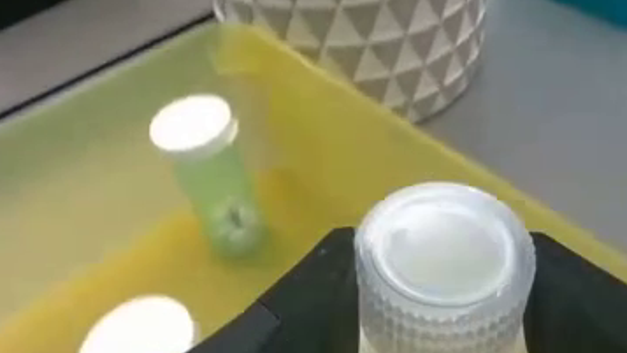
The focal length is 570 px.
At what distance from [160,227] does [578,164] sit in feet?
0.581

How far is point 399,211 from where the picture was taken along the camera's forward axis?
9.9 cm

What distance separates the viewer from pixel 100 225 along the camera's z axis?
0.765 feet

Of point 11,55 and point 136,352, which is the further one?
point 11,55

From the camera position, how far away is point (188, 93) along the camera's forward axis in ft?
0.748

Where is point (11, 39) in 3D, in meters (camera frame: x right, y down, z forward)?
(-1.079, -0.498, 2.185)

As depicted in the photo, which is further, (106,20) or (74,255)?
(106,20)

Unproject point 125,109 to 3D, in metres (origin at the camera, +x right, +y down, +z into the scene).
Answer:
(-0.068, -0.025, 0.218)

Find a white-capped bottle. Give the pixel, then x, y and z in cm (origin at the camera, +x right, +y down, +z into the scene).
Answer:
(441, 309), at (2.0, 2.1, 8.6)

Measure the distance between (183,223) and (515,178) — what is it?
14.0 centimetres

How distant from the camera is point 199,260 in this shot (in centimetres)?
23.1

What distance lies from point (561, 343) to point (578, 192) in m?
0.157

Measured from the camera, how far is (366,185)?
204 millimetres

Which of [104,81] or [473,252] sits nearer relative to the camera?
[473,252]

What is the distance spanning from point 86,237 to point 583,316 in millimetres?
201

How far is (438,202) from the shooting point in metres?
0.099

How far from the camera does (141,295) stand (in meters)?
0.225

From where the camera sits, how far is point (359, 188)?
20.9cm
